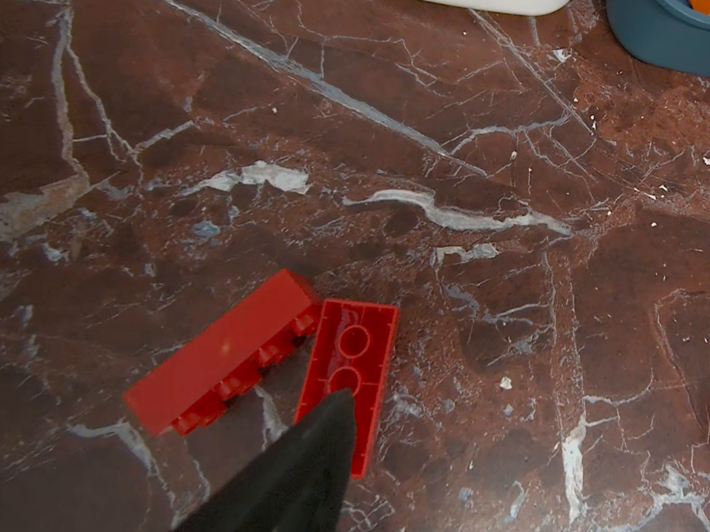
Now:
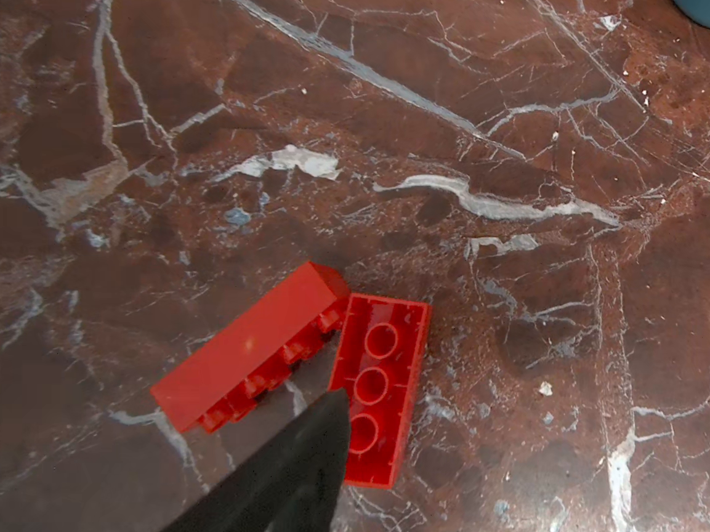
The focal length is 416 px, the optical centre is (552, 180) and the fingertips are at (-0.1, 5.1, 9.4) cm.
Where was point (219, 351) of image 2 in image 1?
[192, 356]
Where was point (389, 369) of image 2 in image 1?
[361, 368]
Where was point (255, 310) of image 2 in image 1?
[227, 317]
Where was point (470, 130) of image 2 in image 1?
[435, 148]
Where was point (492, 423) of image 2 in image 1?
[456, 417]
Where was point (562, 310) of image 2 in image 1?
[520, 311]
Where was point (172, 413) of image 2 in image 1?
[140, 421]
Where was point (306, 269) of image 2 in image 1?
[282, 276]
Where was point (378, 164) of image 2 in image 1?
[347, 179]
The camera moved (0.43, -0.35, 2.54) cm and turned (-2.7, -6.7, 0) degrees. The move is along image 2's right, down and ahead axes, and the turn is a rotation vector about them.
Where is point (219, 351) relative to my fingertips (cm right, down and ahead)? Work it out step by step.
In image 1: (192, 356)
Lens distortion: small
Without the rotation = (192, 356) rotated by (2.7, 6.7, 0) degrees = (275, 320)
Shift in x = 275 − 219 = 56 px
Pixels from centre = 275 − 552 = -277 px
Depth = (focal length × move right − pixels from centre × move ahead) ÷ shift = (416 × 0.43 − (-277) × 2.54) ÷ 56 = (178.88 − (-703.58)) ÷ 56 = 882.46 ÷ 56 = 15.8 cm
Right of the camera ≈ -12.7 cm
Down from the camera ≈ 6.1 cm
From the fingertips = (right, down, depth) − fingertips = (-12.7, 6.1, 15.8) − (-0.1, 5.1, 9.4) = (-12.6, 1.0, 6.4) cm
Between the fingers? no
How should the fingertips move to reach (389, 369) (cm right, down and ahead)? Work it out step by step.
In image 1: (361, 368)
Lens distortion: small
Without the rotation = (361, 368) rotated by (2.7, 6.7, 0) degrees = (420, 337)
Shift in y = 337 − 369 = -32 px
Pixels from centre = 337 − 180 = 157 px
Depth = (focal length × move down − pixels from centre × move ahead) ÷ shift = (416 × (-0.35) − 157 × 2.54) ÷ (-32) = (-145.6 − 398.78) ÷ (-32) = -544.38 ÷ (-32) = 17.0 cm
Right of the camera ≈ -6.7 cm
Down from the camera ≈ 7.2 cm
From the fingertips = (right, down, depth) − fingertips = (-6.7, 7.2, 17.0) − (-0.1, 5.1, 9.4) = (-6.6, 2.1, 7.6) cm
Between the fingers? no
